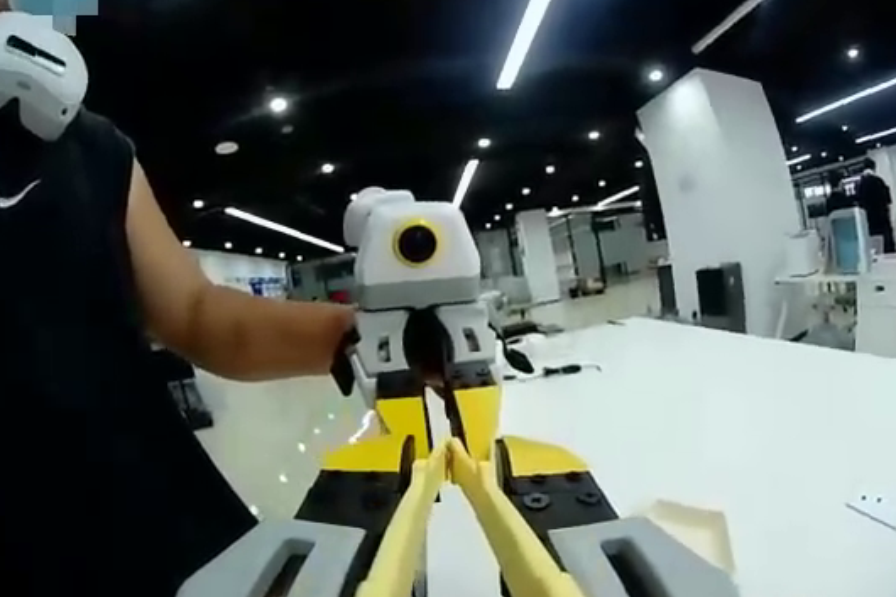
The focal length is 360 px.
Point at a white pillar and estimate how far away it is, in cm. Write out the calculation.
Pixel: (535, 237)
Endpoints: (529, 212), (547, 301)
Size in the image = √((547 - 529)² + (301 - 212)²) = 91 px
Physical size ≈ 144.3 cm
Distance from the camera = focal length × physical size / size in the image = 360 × 144.3 / 91 = 570.9 cm
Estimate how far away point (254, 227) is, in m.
4.84
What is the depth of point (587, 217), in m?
5.44
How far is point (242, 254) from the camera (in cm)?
517.1
